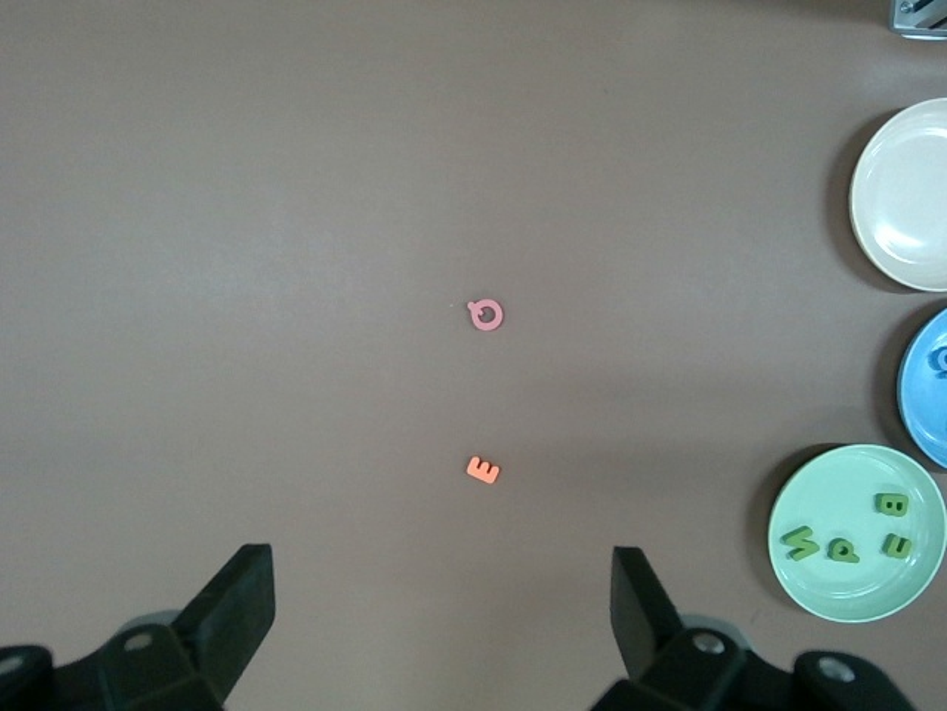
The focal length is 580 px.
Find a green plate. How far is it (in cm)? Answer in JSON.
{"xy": [851, 483], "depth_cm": 63.5}
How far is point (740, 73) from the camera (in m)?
0.604
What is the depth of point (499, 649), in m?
0.641
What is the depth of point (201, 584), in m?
0.625
